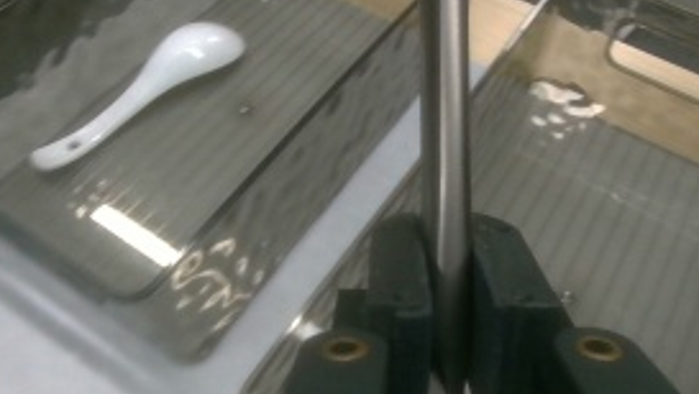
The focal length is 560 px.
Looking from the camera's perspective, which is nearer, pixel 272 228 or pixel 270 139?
pixel 272 228

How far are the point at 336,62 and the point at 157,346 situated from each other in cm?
19.1

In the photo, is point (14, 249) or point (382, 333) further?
point (14, 249)

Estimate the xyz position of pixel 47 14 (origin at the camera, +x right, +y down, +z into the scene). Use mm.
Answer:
(-143, -87, 279)

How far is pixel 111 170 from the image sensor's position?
0.300 meters

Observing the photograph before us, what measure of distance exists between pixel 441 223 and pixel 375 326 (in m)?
0.021

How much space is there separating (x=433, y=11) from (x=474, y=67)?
10.78 inches

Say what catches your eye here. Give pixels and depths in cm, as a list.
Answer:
- knife (441, 90): 8.6 cm

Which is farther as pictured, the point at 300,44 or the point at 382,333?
the point at 300,44

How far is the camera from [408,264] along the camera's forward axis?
0.281ft

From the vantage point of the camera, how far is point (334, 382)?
6.3 centimetres

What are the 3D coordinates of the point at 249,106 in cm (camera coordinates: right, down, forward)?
(-5.6, -5.1, 32.4)

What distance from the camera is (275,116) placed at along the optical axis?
0.320 metres

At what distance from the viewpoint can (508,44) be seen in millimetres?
251

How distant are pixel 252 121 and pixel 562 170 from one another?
0.174 metres

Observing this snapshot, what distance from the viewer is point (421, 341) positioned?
74mm

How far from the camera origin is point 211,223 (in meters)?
0.196

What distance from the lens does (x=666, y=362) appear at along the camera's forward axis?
238 millimetres
